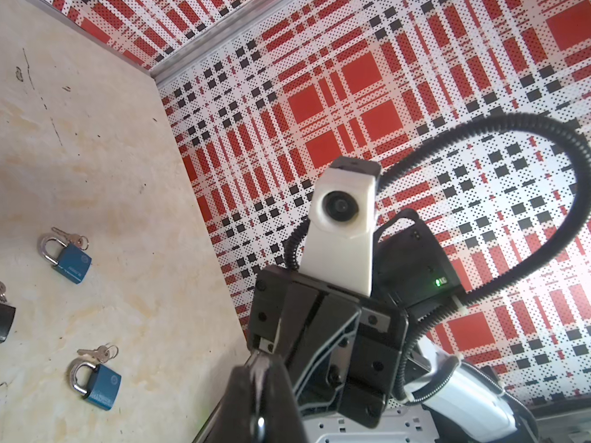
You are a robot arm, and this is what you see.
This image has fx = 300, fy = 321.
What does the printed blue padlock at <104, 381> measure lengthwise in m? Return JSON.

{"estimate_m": 0.061}

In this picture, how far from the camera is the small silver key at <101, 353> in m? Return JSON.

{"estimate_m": 0.376}

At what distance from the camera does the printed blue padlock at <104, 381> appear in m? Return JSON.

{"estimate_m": 0.355}

